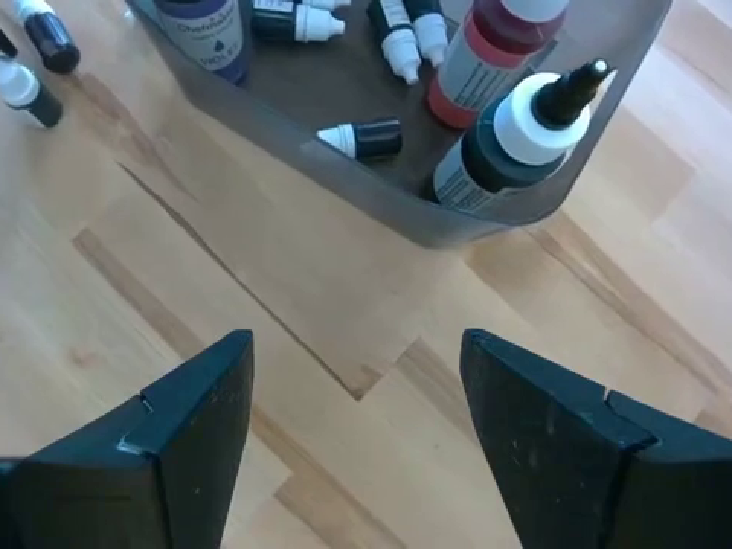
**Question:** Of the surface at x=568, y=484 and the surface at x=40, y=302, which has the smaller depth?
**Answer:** The surface at x=568, y=484

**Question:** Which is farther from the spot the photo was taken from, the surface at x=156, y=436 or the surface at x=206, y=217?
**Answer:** The surface at x=206, y=217

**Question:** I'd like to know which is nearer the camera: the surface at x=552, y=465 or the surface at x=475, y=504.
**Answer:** The surface at x=552, y=465

